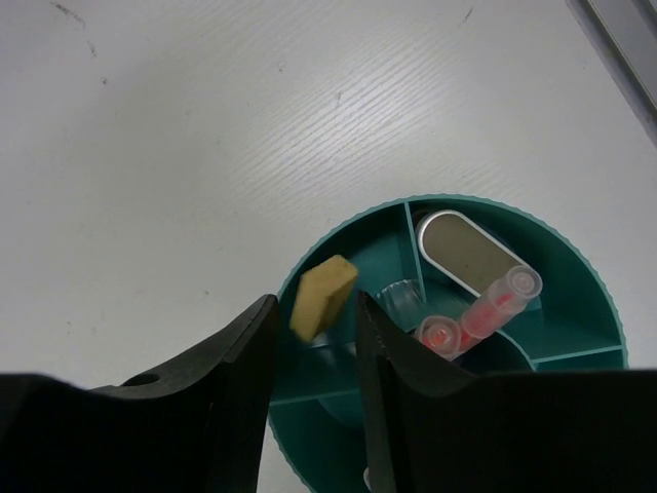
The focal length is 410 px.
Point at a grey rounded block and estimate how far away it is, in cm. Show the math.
Location: (467, 251)
Edge pixels: (448, 275), (483, 230)
Apparent size = sqrt((483 - 448)^2 + (275 - 230)^2) = 57 px
True size ≈ 2.7 cm
Depth = focal length * true size / apparent size = 410 * 2.7 / 57 = 19.4 cm
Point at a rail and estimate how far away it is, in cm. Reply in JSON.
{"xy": [620, 40], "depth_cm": 25.5}
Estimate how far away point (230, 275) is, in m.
0.266
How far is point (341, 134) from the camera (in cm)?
25.4
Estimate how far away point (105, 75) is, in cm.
26.2
